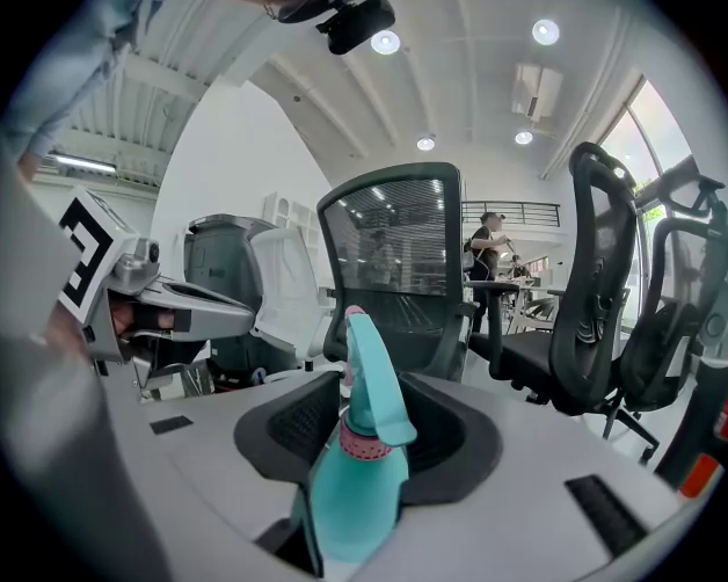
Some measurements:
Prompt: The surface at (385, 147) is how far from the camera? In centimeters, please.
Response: About 511.0 centimeters

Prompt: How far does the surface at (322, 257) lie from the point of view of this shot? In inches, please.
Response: About 123.3 inches

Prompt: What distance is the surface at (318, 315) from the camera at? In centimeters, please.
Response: About 70.3 centimeters

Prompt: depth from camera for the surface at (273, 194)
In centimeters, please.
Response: About 218.2 centimeters

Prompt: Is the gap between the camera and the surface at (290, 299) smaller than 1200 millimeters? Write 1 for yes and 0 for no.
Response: 1

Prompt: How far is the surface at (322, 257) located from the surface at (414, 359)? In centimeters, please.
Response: About 292.1 centimeters

